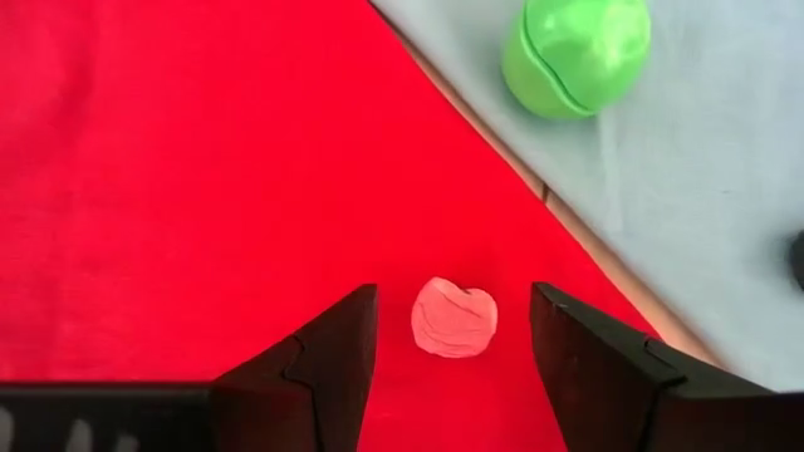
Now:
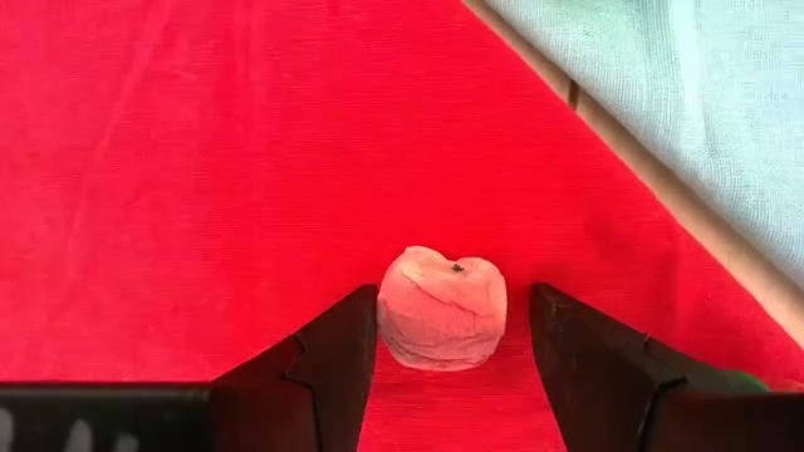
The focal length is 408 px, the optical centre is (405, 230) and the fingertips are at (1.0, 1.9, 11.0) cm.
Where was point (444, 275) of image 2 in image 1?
[460, 293]
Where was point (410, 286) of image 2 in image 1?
[439, 295]
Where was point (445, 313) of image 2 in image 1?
[460, 313]
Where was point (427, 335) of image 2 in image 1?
[448, 327]
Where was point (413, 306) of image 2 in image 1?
[440, 308]
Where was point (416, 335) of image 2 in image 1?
[440, 326]
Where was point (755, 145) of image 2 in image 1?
[653, 230]
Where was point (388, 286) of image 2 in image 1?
[425, 294]
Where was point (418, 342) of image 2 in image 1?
[441, 331]
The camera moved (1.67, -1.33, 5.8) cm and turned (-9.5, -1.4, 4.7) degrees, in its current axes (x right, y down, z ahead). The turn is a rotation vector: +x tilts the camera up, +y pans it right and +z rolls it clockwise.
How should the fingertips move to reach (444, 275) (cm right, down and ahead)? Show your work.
In image 1: (460, 293)
Lens distortion: small
With the camera's turn undone = (460, 293) rotated by (9.5, 1.4, -4.7) degrees = (472, 220)
Disparity in y = 220 - 275 = -55 px
Pixels from centre = 220 - 230 = -10 px
Depth = (focal length * move down - pixels from centre * move ahead) / disparity = (408 * (-1.33) - (-10) * 5.8) / (-55) = (-542.64 - (-58)) / (-55) = -484.64 / (-55) = 8.8 cm
Right of the camera = (x - centre x) * depth / focal length = (444 - 405) * 8.8 / 408 = 0.8 cm
Down from the camera = (y - centre y) * depth / focal length = (275 - 230) * 8.8 / 408 = 1.0 cm
From the fingertips = (right, down, depth) - fingertips = (0.8, 1.0, 8.8) - (1.0, 1.9, 11.0) = (-0.2, -0.9, -2.2) cm
Between the fingers? maybe
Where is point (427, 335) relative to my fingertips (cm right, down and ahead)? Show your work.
In image 1: (448, 327)
Lens distortion: small
With the camera's turn undone = (448, 327) rotated by (9.5, 1.4, -4.7) degrees = (462, 254)
Disparity in y = 254 - 335 = -81 px
Pixels from centre = 254 - 230 = 24 px
Depth = (focal length * move down - pixels from centre * move ahead) / disparity = (408 * (-1.33) - 24 * 5.8) / (-81) = (-542.64 - 139.2) / (-81) = -681.84 / (-81) = 8.4 cm
Right of the camera = (x - centre x) * depth / focal length = (427 - 405) * 8.4 / 408 = 0.5 cm
Down from the camera = (y - centre y) * depth / focal length = (335 - 230) * 8.4 / 408 = 2.2 cm
From the fingertips = (right, down, depth) - fingertips = (0.5, 2.2, 8.4) - (1.0, 1.9, 11.0) = (-0.5, 0.3, -2.6) cm
Between the fingers? yes
